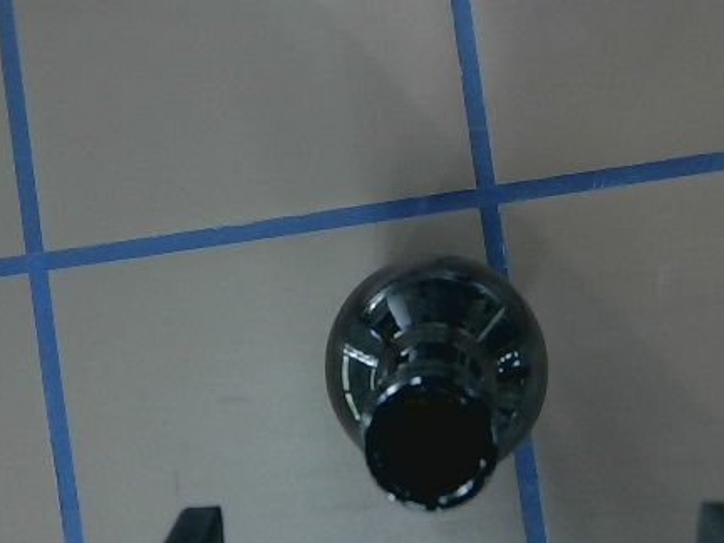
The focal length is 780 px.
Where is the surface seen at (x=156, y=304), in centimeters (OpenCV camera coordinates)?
(-10.3, 1.6, 39.6)

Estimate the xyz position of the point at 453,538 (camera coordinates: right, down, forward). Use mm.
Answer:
(45, 133, 389)

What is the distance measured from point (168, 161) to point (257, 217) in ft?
0.174

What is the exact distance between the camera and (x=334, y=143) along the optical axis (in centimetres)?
38.7

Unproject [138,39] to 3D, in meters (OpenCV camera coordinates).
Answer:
(-0.113, -0.117, 0.393)

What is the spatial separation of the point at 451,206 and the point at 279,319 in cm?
10.3

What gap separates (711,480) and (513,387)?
0.480ft

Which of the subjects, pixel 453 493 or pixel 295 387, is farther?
pixel 295 387

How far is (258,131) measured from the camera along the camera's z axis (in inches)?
15.33

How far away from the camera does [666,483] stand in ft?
1.247

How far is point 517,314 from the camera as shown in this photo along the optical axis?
312 mm

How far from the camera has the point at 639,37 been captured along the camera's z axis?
37.3 centimetres

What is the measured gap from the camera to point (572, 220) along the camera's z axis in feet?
1.243

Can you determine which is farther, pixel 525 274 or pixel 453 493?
pixel 525 274

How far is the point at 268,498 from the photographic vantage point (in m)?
0.395

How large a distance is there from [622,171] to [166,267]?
23.2 centimetres

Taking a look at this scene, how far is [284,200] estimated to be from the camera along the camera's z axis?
39.0 centimetres

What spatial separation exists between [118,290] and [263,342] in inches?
3.08

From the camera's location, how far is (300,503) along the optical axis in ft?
1.293

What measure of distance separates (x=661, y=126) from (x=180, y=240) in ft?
0.807

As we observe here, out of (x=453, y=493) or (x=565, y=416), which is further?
(x=565, y=416)
